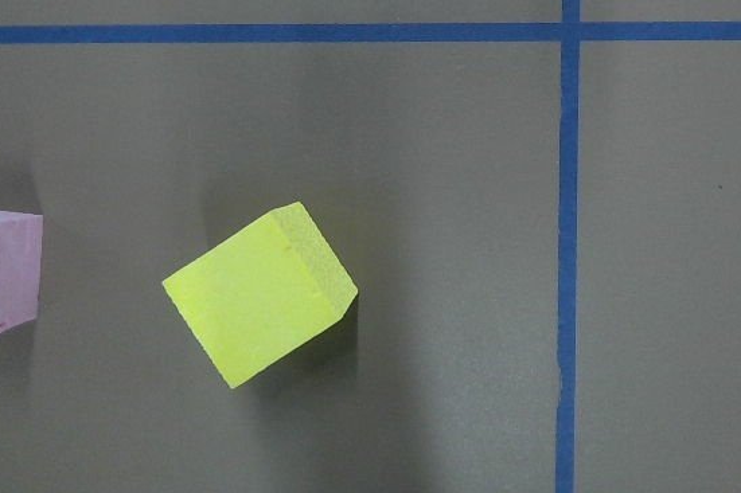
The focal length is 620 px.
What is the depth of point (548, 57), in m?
0.34
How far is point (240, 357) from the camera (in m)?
0.28
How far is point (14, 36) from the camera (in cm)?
35.4
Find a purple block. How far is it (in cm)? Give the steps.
Position in the image: (15, 233)
Edge pixels: (16, 212), (16, 324)
Size in pixels = 324 - 212 = 112 px
True size ≈ 6.2 cm
Distance from the camera = focal length * true size / size in pixels = 620 * 6.2 / 112 = 34.3 cm
